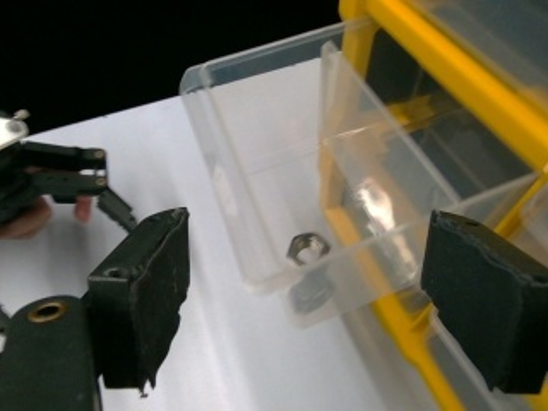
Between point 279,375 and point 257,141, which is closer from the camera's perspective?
point 257,141

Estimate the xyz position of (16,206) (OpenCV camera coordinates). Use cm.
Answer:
(-17.6, 0.1, 25.1)

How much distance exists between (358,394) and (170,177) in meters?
0.273

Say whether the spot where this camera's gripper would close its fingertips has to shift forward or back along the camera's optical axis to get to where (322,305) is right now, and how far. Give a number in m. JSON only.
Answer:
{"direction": "forward", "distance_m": 0.053}

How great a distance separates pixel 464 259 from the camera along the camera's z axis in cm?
8.2

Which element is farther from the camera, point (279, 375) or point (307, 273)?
point (279, 375)

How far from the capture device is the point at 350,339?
0.983 feet

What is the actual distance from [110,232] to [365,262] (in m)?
0.295

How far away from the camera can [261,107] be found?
220 millimetres

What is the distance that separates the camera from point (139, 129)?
0.440 meters

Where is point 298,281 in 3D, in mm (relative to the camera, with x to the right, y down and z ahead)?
(9, 27, 130)

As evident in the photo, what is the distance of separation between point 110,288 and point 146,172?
0.359 meters

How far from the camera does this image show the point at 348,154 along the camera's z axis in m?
0.221

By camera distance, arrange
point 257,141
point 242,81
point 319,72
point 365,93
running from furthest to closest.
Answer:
point 257,141 > point 319,72 > point 242,81 > point 365,93

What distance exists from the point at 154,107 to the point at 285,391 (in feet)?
1.166

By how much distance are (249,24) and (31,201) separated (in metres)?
0.515

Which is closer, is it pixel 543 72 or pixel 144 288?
pixel 144 288

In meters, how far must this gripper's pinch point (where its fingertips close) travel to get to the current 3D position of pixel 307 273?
0.022

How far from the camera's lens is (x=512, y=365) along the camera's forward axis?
2.75 inches

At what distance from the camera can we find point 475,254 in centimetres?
7.9

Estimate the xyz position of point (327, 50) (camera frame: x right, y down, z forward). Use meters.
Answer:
(0.029, -0.082, 0.198)

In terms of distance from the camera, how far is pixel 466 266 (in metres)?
0.082

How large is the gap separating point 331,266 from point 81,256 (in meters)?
0.298

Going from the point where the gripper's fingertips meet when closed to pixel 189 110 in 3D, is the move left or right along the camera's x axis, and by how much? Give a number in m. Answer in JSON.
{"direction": "left", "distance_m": 0.047}

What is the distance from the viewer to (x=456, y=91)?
153mm

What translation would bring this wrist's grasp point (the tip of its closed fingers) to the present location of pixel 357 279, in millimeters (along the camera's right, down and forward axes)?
(26, 24, 39)

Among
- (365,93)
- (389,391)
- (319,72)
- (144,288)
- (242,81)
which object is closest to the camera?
(144,288)
